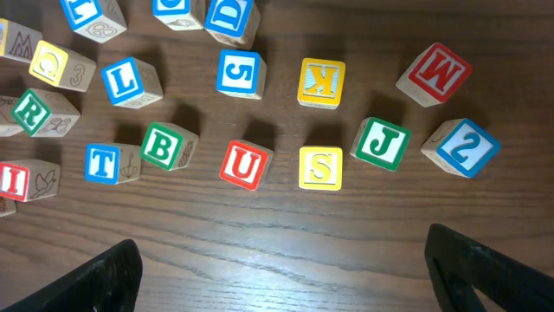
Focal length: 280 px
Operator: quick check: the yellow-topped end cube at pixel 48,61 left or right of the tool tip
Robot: Left.
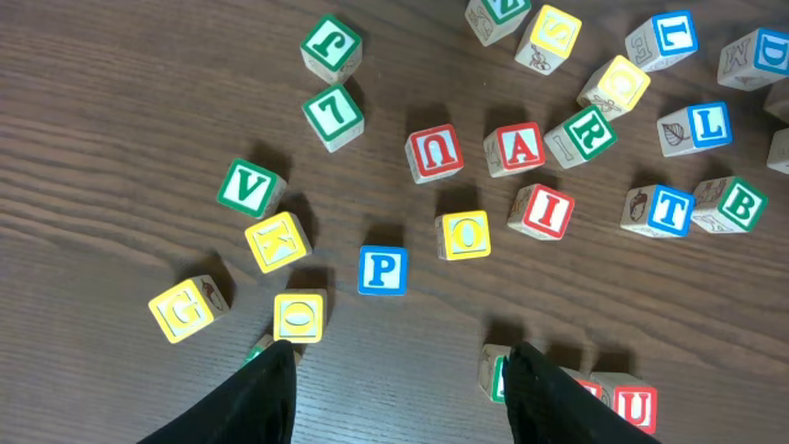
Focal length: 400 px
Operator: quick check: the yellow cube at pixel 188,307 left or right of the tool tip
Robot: Left.
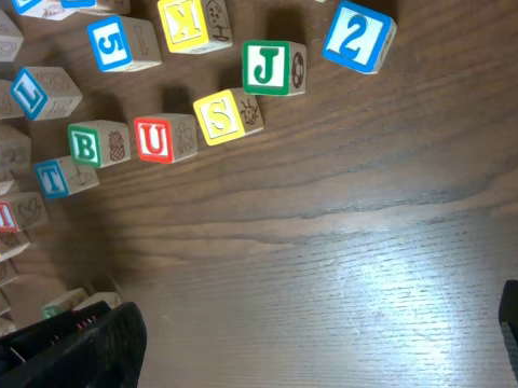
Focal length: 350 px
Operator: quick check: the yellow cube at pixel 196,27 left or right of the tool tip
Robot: Left.
